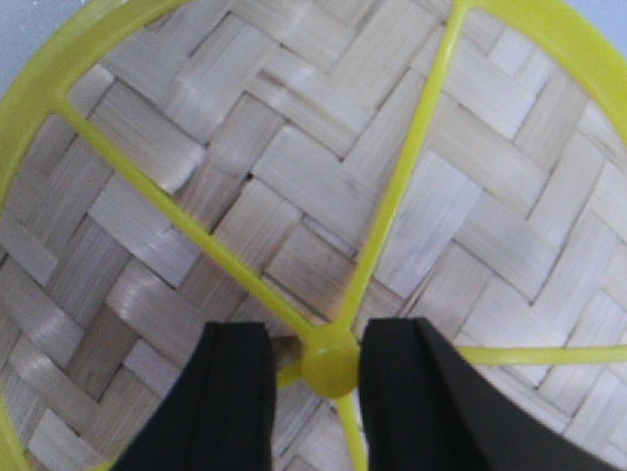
What's the distance from my viewpoint to the surface at (397,463)? Roughly is fine.
Roughly 79 mm.

What's the distance from my viewpoint to the woven lid @ (290,180)? Roughly is fine.
Roughly 139 mm.

What's the distance from my viewpoint to the surface at (582,281)? Roughly is fine.
Roughly 150 mm.

What's the distance from my viewpoint to the surface at (224,83)? Roughly is fine.
Roughly 142 mm.

What's the distance from my viewpoint to the yellow hub @ (330,363)? Roughly is fine.
Roughly 125 mm.

What's the distance from my viewpoint to the surface at (607,454)? Roughly is fine.
Roughly 161 mm.

I'm checking: the surface at (54,453) further than 80 mm from the camera?
Yes

Distance of the surface at (573,408) from the lens? Roughly is fine.
About 154 mm from the camera.

